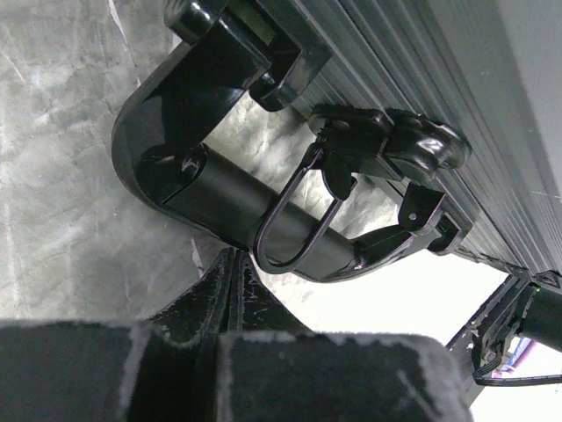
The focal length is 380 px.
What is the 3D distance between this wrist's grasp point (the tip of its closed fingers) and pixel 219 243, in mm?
9

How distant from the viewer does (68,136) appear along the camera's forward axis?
0.340ft

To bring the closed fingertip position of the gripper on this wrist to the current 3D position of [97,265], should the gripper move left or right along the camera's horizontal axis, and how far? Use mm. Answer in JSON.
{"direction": "left", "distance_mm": 42}

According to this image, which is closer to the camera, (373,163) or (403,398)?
(403,398)

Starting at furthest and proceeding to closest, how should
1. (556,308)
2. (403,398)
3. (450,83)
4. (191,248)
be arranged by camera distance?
(556,308) > (191,248) > (450,83) > (403,398)

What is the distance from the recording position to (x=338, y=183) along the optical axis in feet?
0.44

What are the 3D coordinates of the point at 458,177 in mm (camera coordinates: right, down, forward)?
(60, -11, 133)

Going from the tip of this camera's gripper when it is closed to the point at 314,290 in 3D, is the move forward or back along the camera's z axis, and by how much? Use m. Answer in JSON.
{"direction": "forward", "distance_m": 0.050}

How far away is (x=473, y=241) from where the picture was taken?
0.669 feet

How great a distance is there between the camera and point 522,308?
405 mm

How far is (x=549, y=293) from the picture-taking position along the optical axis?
1.349 ft

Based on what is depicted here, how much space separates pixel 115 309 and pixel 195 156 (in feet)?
0.20

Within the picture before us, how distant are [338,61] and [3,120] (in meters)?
0.09

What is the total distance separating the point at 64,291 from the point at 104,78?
67mm

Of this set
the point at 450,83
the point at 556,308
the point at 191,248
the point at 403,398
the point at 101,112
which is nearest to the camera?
the point at 403,398

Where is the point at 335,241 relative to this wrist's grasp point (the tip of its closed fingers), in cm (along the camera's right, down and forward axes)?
(4.1, -0.6, 1.5)

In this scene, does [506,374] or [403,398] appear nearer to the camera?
[403,398]

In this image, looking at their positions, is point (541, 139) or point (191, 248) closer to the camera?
point (541, 139)

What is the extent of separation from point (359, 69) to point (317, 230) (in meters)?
0.07

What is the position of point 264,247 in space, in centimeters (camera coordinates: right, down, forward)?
(-0.6, 1.4, 14.2)

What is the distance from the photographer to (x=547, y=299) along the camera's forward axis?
0.41 meters

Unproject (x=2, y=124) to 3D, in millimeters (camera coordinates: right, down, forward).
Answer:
(-73, -23, 93)

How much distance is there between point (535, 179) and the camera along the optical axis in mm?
108

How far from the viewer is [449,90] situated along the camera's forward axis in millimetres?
90

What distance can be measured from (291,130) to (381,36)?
7.8cm

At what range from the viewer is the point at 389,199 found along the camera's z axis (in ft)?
0.72

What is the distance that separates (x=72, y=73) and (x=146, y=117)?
0.093 ft
